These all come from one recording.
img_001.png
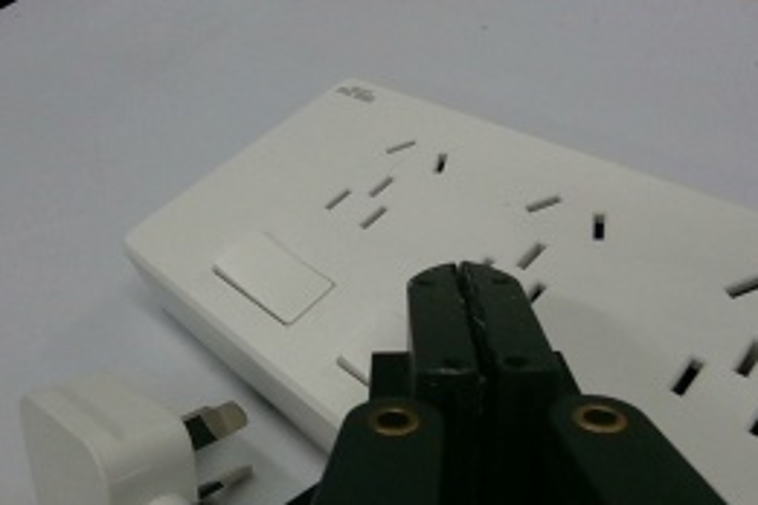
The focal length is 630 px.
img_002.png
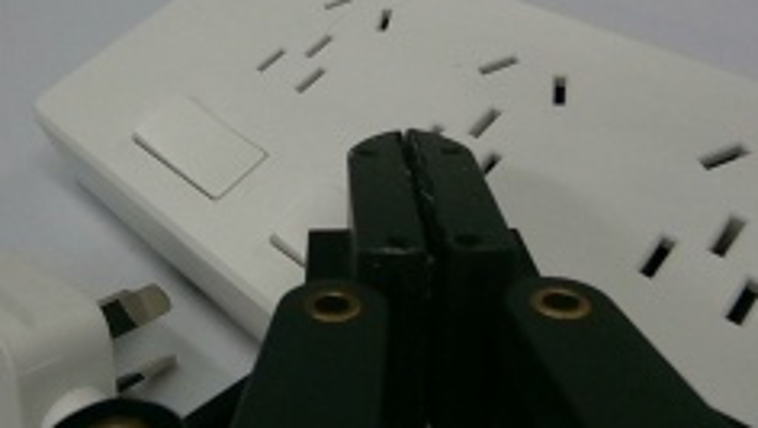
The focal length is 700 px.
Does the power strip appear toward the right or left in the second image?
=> right
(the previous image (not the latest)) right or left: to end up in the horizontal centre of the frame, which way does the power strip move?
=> left
